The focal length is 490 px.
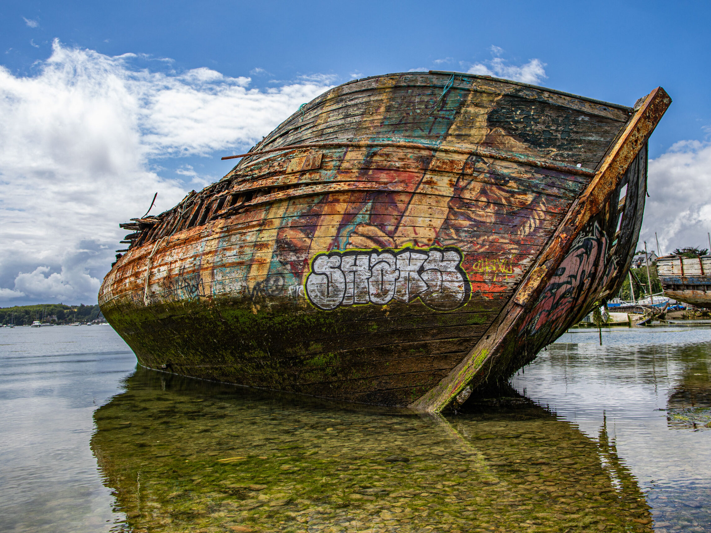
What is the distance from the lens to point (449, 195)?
17.6ft

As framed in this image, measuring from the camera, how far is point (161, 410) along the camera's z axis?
6537 millimetres

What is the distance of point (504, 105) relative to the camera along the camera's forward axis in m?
5.61

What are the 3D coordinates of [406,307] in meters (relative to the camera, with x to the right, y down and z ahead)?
(0.56, 0.45, 5.39)

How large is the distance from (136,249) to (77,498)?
8468 mm

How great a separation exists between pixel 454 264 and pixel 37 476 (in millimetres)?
4216

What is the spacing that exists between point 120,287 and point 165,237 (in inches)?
125

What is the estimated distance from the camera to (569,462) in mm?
3711

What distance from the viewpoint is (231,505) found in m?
3.05

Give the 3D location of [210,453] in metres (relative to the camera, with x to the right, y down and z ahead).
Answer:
(-1.27, 1.64, 4.26)

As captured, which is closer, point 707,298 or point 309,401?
point 309,401

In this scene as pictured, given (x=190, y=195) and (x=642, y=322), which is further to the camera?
(x=642, y=322)

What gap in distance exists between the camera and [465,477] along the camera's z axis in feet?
11.4

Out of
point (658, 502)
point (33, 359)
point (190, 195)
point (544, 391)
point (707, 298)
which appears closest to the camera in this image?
point (658, 502)

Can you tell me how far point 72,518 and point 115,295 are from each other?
31.6 feet

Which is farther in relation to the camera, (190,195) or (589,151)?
(190,195)

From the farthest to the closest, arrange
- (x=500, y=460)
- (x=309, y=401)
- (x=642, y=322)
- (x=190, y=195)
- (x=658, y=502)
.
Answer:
(x=642, y=322) > (x=190, y=195) > (x=309, y=401) > (x=500, y=460) > (x=658, y=502)

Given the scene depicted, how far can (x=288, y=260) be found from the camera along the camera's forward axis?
232 inches

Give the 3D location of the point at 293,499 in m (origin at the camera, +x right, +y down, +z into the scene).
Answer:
(-0.40, 1.50, 3.12)

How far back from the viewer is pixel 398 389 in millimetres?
5648

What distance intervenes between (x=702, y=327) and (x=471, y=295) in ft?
110

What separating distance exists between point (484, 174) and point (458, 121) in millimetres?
763

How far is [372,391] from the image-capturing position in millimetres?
5783
